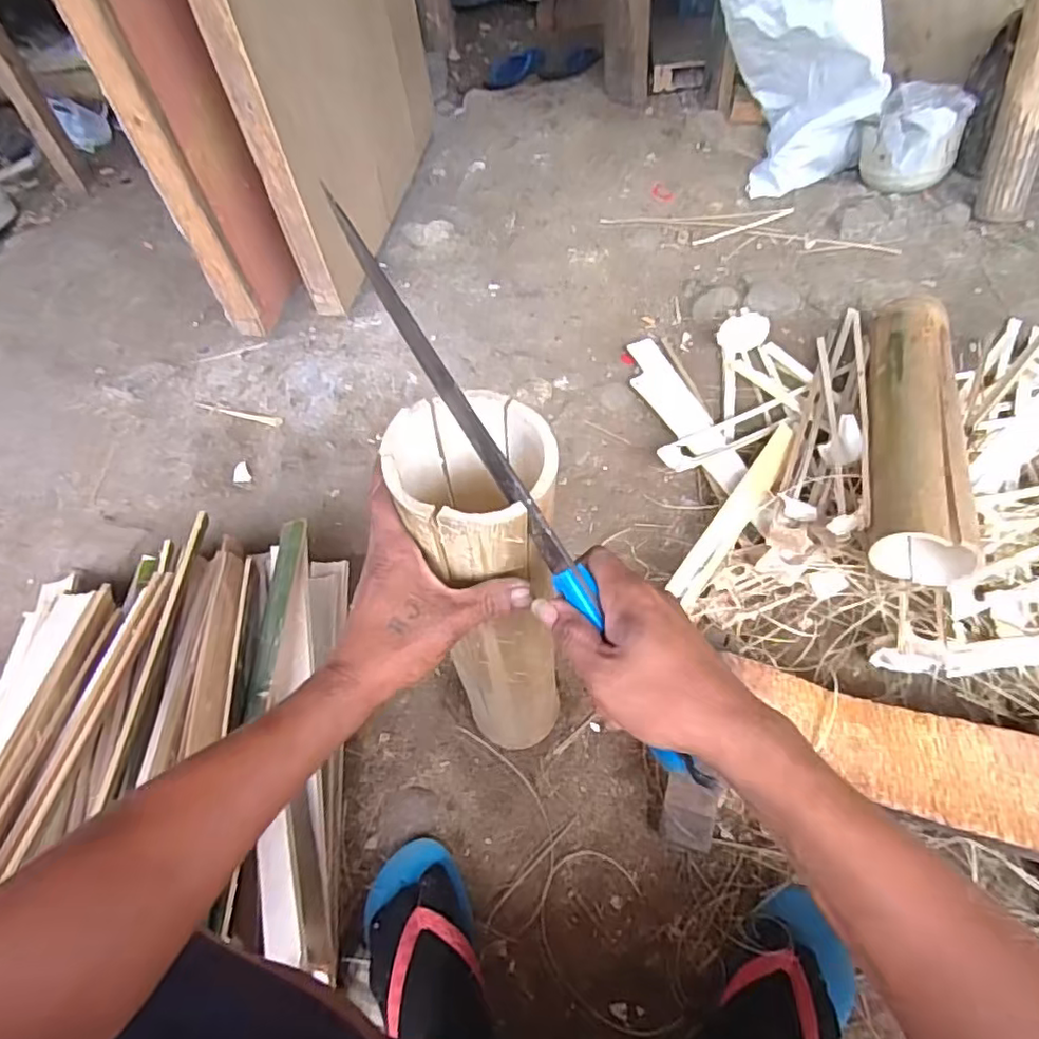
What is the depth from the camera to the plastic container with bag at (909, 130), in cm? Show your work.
Edges: (859, 135), (963, 135)
Physical size parallel to the image plane ~ 19.1 cm
Size in pixels = 963 - 859 = 104 px
Focal length ~ 660 px
Distance = focal length * physical size / size in pixels = 660 * 19.1 / 104 = 121.2 cm
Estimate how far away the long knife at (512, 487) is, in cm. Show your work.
Edges: (333, 196), (683, 774)
Physical size parallel to the image plane ~ 39.0 cm
Size in pixels = sqrt((683 - 333)**2 + (774 - 196)**2) = 676 px
Distance = focal length * physical size / size in pixels = 660 * 39.0 / 676 = 38.1 cm
